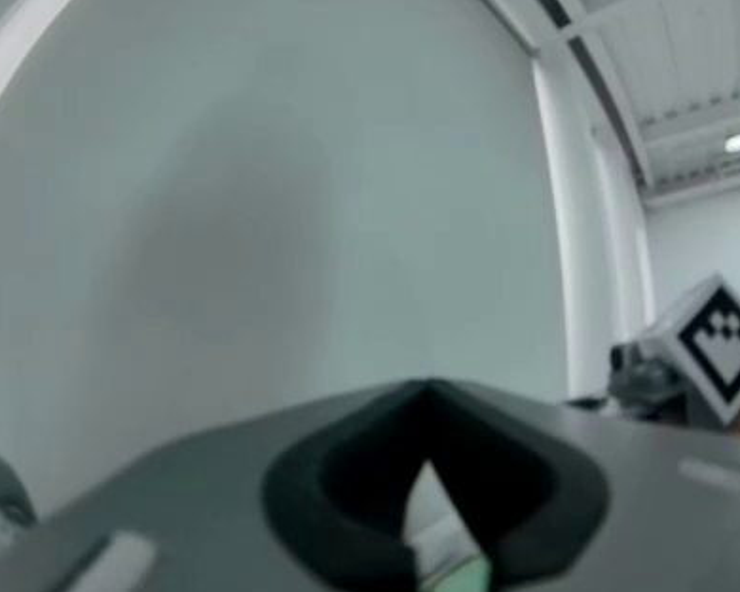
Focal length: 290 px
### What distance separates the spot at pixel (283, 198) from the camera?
roughly 0.365 meters

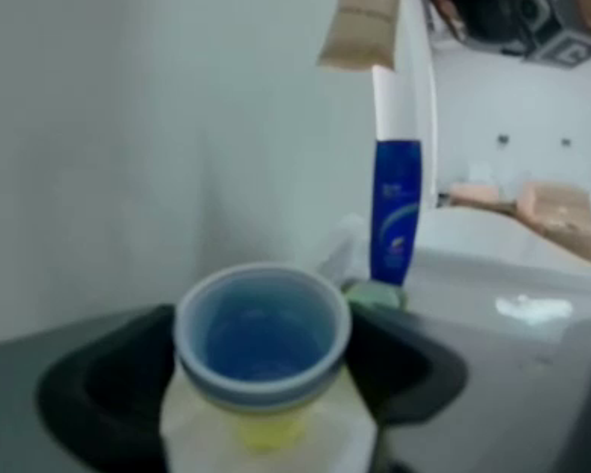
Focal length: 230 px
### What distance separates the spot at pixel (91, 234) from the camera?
roughly 0.174 meters

